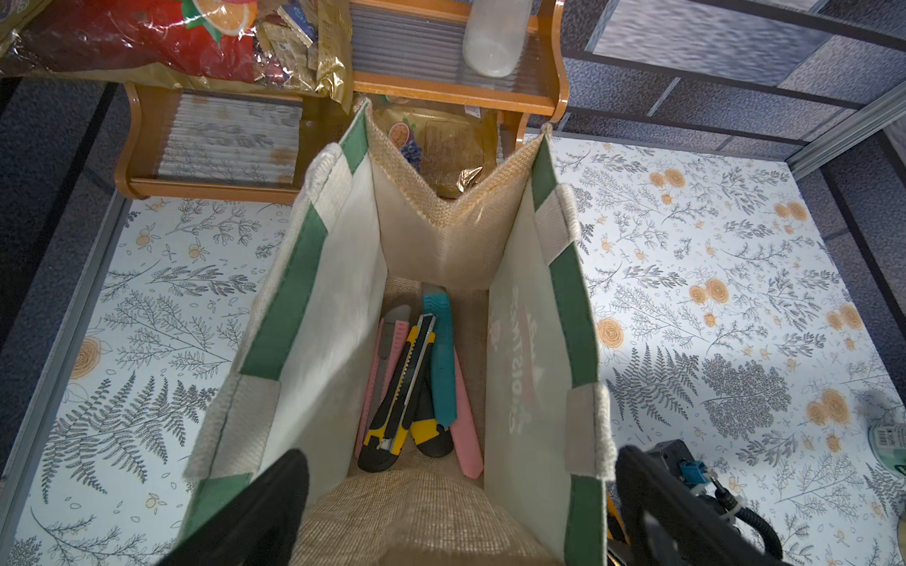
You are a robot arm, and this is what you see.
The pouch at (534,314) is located 0.153 metres from the end effector's fingertips.
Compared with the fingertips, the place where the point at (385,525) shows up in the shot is lower.
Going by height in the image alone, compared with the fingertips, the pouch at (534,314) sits higher.
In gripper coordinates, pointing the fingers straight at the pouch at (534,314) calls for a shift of 0.057 metres right and 0.038 metres down.
